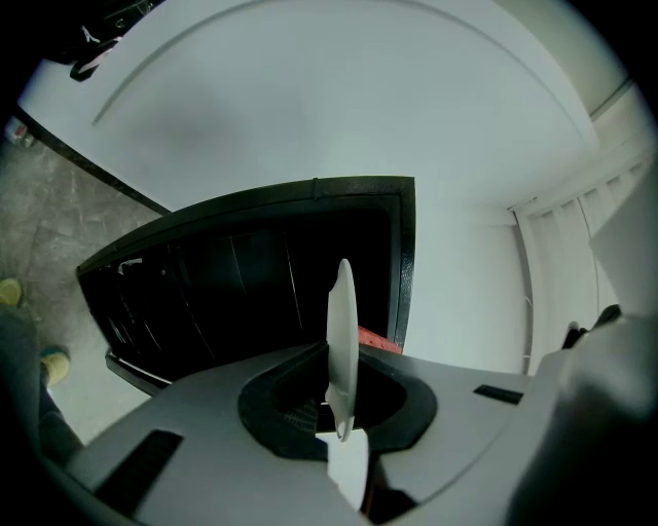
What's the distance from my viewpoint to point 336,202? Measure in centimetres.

15.6 centimetres.

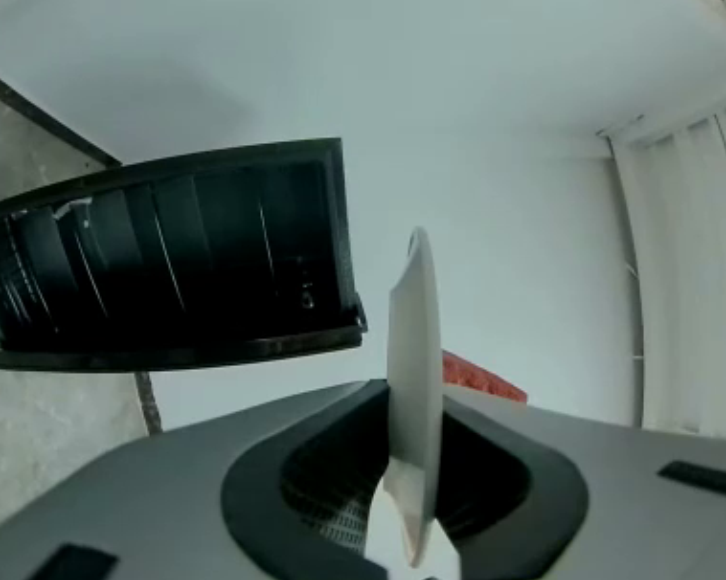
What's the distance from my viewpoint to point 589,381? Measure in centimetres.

152.5 centimetres.

